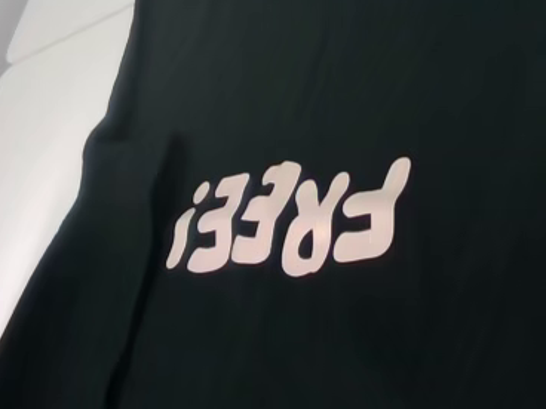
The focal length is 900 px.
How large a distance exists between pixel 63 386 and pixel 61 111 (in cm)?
27.6

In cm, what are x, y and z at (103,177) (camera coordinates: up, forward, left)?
(1.7, 56.4, 10.3)

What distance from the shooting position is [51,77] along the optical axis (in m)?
0.77

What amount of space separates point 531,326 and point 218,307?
7.13 inches

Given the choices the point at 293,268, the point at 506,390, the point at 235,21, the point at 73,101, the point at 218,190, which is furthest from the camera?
the point at 73,101

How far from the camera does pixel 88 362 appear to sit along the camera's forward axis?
19.47 inches

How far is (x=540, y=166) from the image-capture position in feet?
1.01

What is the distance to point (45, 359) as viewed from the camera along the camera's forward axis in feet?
1.73

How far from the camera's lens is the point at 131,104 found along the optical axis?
0.60 metres

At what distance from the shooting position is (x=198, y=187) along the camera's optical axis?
0.49 metres

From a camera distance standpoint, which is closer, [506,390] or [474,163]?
[506,390]

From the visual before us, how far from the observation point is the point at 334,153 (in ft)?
1.34

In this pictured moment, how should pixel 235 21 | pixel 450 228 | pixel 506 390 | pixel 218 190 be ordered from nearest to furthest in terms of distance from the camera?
pixel 506 390, pixel 450 228, pixel 218 190, pixel 235 21

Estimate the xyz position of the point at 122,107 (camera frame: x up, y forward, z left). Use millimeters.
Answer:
(64, 601, 98)

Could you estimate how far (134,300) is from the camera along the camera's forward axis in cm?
48.8

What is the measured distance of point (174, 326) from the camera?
1.479 ft

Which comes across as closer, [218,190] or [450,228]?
[450,228]

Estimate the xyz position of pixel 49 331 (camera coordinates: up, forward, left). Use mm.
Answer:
(-73, 534, 127)

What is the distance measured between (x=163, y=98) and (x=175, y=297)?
6.26 inches

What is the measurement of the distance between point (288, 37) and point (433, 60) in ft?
0.41

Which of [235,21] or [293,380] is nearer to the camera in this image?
[293,380]

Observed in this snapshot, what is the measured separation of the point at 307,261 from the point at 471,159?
0.09 meters

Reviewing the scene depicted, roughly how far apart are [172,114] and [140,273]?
109mm
